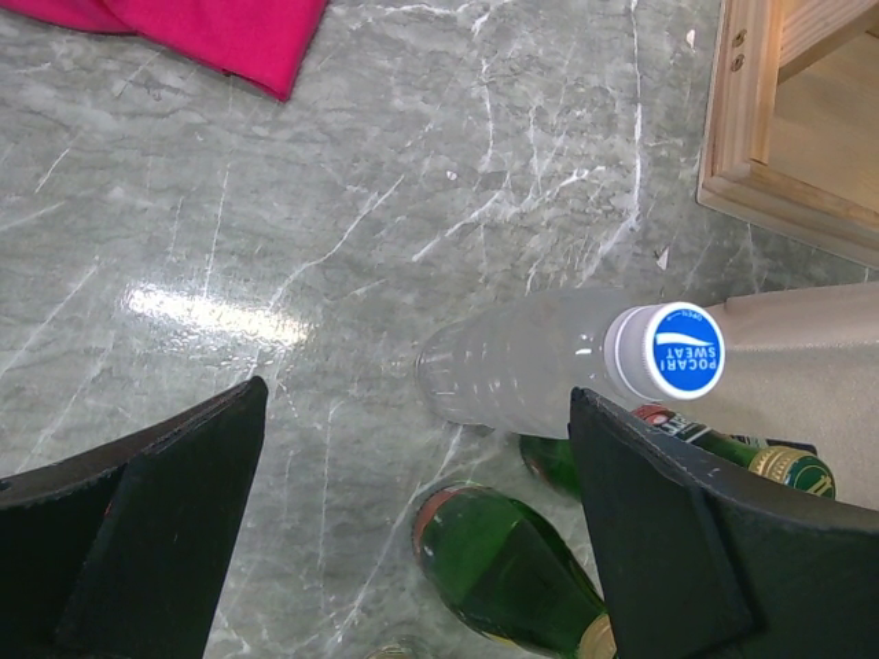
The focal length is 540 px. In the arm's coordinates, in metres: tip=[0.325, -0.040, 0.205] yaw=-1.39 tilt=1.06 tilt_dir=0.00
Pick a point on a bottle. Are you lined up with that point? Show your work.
Bottle: pixel (499, 563)
Spot straight below the gripper: (333, 405)
Error right in the image ~ 0.062 m
Error up in the image ~ -0.070 m
Image right, in the arm's axes = (cos(yaw), sin(yaw)) = (cos(-1.39), sin(-1.39)) = (0.180, -0.984)
Image up, in the arm's axes = (-sin(yaw), cos(yaw)) = (0.984, 0.180)
Move = error right * image right + error up * image up = 0.062 * (0.180, -0.984) + (-0.070) * (0.984, 0.180) = (-0.058, -0.074) m
New position = tip + move = (0.325, -0.040) + (-0.058, -0.074) = (0.267, -0.114) m
Distance to move = sqrt((-0.058)**2 + (-0.074)**2) = 0.094 m
Lined up (within 0.02 m)? 0.094 >= 0.02, so no
